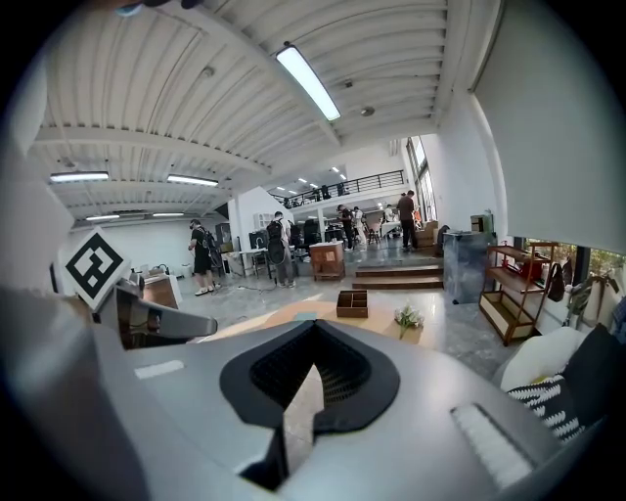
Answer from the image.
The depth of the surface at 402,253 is 299 cm.
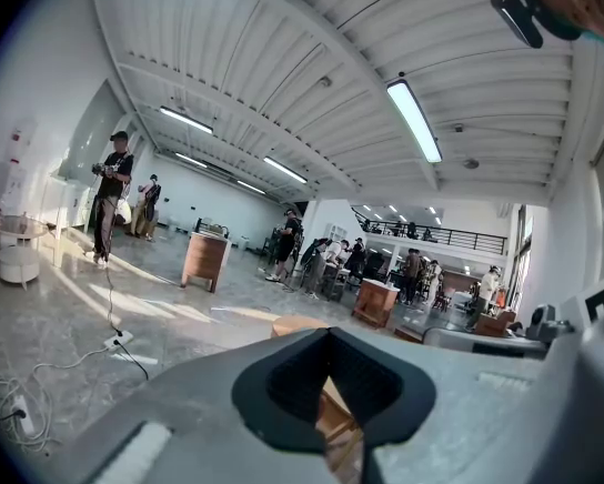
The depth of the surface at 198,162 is 442 cm.
